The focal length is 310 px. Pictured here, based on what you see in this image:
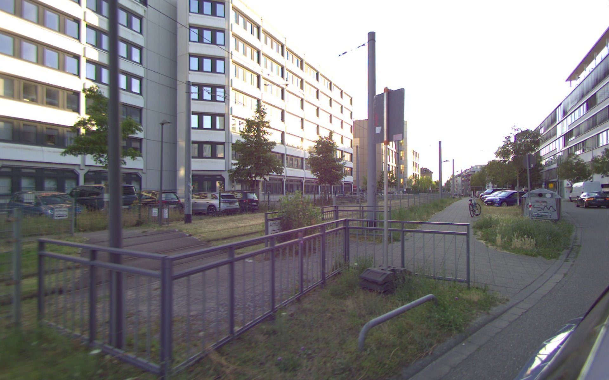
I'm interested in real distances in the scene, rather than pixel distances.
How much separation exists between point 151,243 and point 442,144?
30.7 meters

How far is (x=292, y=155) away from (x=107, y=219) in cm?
3748

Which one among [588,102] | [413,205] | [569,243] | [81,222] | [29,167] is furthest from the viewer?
[588,102]

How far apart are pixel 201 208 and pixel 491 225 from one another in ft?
53.3

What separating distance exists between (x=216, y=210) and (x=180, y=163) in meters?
19.4

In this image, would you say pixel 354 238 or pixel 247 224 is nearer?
pixel 354 238

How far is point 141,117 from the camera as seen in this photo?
110ft

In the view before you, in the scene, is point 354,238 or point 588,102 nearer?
point 354,238

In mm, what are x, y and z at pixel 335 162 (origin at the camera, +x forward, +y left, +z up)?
(35692, -3913, 2586)

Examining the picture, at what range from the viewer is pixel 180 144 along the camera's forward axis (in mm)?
35397

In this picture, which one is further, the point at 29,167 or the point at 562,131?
the point at 562,131

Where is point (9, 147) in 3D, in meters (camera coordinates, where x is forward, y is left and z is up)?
(23.72, 21.95, 2.81)

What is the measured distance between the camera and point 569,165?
150ft

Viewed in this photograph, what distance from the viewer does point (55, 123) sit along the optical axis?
26.4 meters

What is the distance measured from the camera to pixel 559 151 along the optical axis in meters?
72.6

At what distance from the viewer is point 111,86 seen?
2.81m

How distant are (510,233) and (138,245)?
10.5 m

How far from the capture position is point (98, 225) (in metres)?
12.7

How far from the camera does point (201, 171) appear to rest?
115 ft

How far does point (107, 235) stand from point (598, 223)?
68.5 feet

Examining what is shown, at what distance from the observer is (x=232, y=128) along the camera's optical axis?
38.1m

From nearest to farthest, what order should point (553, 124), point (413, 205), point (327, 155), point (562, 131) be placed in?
1. point (413, 205)
2. point (327, 155)
3. point (562, 131)
4. point (553, 124)

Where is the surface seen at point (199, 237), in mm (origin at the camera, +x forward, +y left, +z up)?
(9930, 3166, -1569)
